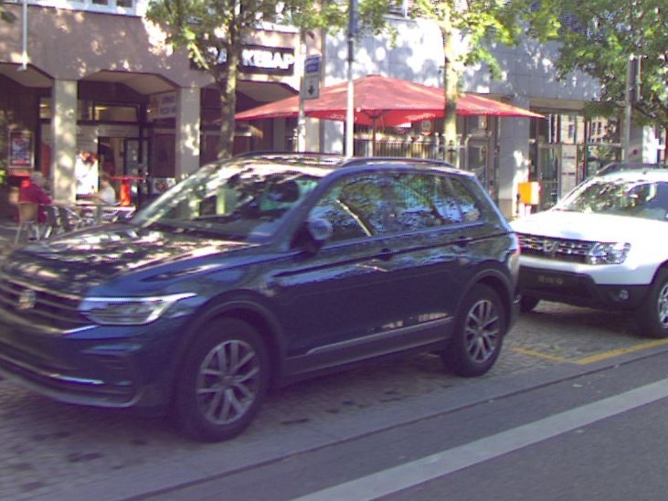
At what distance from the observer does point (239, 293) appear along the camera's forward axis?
521 centimetres

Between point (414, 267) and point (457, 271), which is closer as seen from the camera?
point (414, 267)

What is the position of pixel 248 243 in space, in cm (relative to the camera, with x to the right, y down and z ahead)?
(-52, -4, 541)

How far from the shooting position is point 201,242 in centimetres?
541

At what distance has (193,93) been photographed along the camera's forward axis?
845 inches

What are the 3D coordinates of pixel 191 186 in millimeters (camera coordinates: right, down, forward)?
(-1092, -462, 6812)

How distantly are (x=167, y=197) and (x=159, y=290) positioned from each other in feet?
6.32

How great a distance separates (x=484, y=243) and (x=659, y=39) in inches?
675

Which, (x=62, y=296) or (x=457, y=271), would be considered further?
(x=457, y=271)

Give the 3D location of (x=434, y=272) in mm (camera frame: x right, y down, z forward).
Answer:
(704, 146, 6669)

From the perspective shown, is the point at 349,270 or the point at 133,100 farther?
the point at 133,100

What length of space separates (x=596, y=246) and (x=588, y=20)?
1760cm

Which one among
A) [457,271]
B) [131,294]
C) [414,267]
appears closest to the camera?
[131,294]

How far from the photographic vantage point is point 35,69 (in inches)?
772

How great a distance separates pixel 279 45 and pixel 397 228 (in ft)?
55.7

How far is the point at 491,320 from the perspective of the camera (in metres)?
7.45

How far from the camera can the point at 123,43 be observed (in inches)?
800

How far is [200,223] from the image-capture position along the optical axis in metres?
5.97

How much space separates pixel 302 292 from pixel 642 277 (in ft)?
15.2

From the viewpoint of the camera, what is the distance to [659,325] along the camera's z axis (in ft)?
30.4

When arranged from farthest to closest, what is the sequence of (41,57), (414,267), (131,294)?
(41,57) > (414,267) > (131,294)

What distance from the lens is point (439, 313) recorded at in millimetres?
6738

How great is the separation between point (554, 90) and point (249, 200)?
22.7 m
